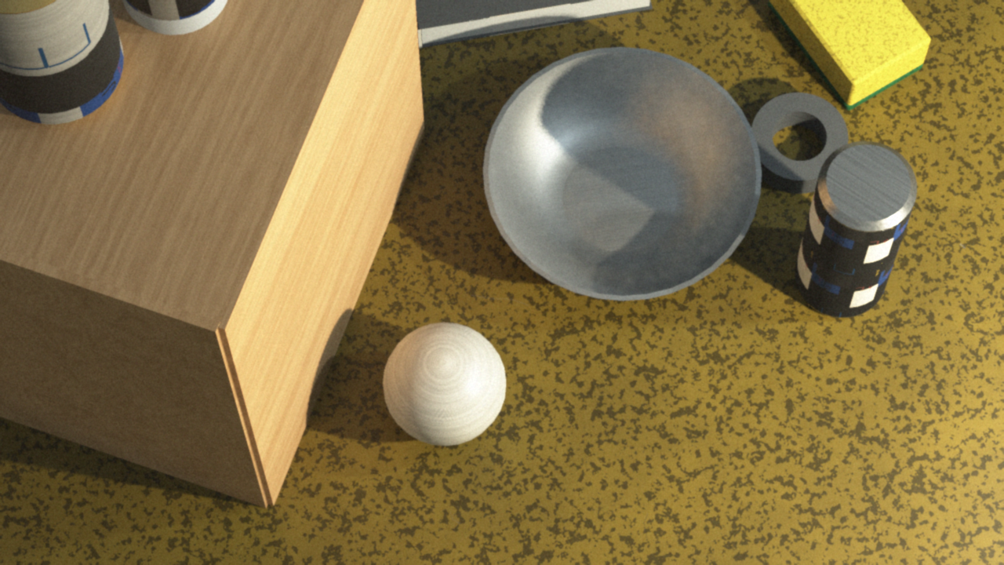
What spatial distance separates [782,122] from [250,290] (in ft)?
1.405

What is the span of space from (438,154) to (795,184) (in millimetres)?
211

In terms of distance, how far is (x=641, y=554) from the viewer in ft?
4.879

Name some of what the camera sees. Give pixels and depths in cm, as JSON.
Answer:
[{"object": "bowl", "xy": [622, 173], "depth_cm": 157.1}, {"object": "ball", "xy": [444, 384], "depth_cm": 145.5}]

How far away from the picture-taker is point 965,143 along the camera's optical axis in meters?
1.582

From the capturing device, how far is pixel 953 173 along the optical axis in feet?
5.165

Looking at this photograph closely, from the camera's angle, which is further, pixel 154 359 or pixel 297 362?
pixel 297 362

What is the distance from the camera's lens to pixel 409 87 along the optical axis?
1.493 m

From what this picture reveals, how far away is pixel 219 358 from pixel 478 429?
0.235 metres

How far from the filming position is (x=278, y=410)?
1.428 m

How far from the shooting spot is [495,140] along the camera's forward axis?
153.8cm

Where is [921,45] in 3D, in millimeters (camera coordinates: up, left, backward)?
(139, -246, -1566)

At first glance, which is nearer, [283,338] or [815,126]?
[283,338]

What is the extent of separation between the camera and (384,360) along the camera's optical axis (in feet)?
5.024

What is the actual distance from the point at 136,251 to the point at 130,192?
0.031 meters

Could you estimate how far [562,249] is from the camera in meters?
1.548

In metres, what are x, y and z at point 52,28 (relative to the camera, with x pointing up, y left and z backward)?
(0.114, 0.201, -1.197)

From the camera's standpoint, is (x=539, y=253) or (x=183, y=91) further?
(x=539, y=253)
